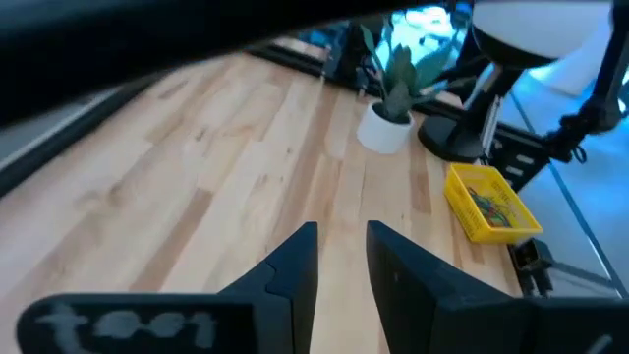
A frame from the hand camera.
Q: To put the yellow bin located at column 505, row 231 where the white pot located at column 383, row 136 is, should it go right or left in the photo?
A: left
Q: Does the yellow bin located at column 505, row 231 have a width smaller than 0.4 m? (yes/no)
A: yes
